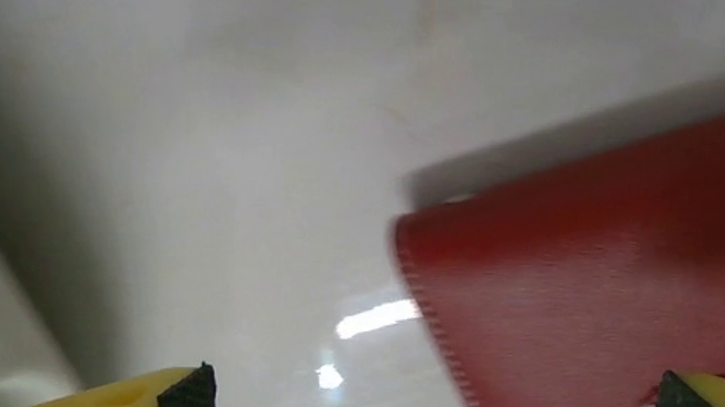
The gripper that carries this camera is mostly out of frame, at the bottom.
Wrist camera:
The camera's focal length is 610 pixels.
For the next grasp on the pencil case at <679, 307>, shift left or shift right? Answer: Right
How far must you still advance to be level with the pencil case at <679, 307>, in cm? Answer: 2.4 cm
